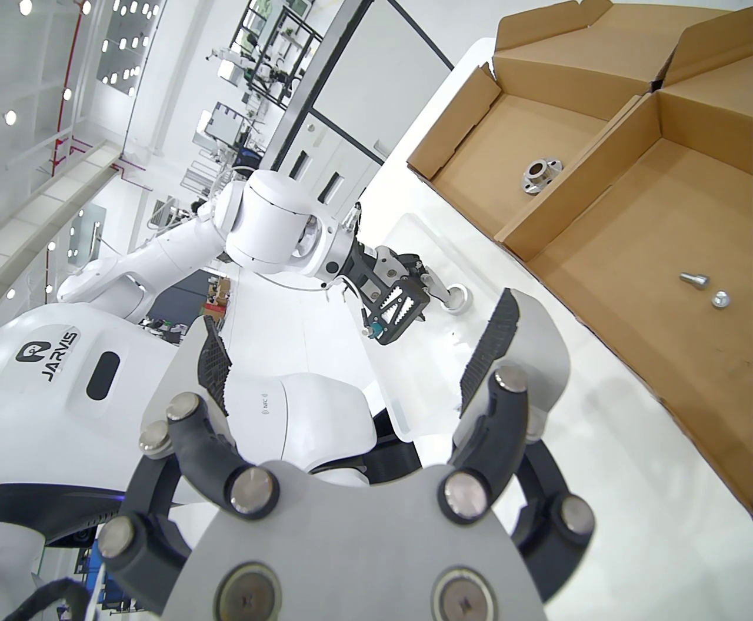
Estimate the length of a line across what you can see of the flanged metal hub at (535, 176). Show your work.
Physical size ~ 5.6 cm
Edge pixels: (523, 189), (554, 159)
Size in pixels = sqrt((554 - 523)**2 + (189 - 159)**2) = 43 px
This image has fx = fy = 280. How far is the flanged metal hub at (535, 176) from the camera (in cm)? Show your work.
Depth = focal length * physical size / size in pixels = 280 * 5.6 / 43 = 36.5 cm
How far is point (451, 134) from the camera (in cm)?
53.7
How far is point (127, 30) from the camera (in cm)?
400.1
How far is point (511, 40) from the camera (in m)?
0.46
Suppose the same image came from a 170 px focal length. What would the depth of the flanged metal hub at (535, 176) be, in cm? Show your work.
Depth = focal length * physical size / size in pixels = 170 * 5.6 / 43 = 22.1 cm
